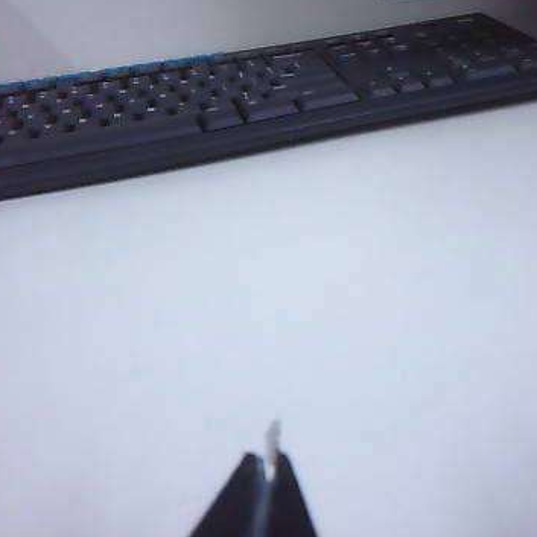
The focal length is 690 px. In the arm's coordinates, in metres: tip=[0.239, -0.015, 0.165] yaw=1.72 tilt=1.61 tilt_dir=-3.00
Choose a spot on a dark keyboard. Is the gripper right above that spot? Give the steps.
Dark keyboard: at (203, 110)
Going straight down, the gripper lands: below the image
Gap right in the image ≈ -0.071 m
Gap up in the image ≈ 0.304 m
Image right, in the arm's axes = (cos(yaw), sin(yaw)) = (cos(1.72), sin(1.72)) = (-0.149, 0.989)
Image up, in the arm's axes = (-sin(yaw), cos(yaw)) = (-0.989, -0.149)
Move = gap right × image right + gap up × image up = -0.071 × (-0.149, 0.989) + 0.304 × (-0.989, -0.149) = (-0.290, -0.116) m
Target = tip + move = (0.239, -0.015) + (-0.290, -0.116) = (-0.051, -0.131) m
Length of the move = √((-0.290)² + (-0.116)²) = 0.312 m
Lined up (within 0.02 m)? 0.312 ≥ 0.02, so no
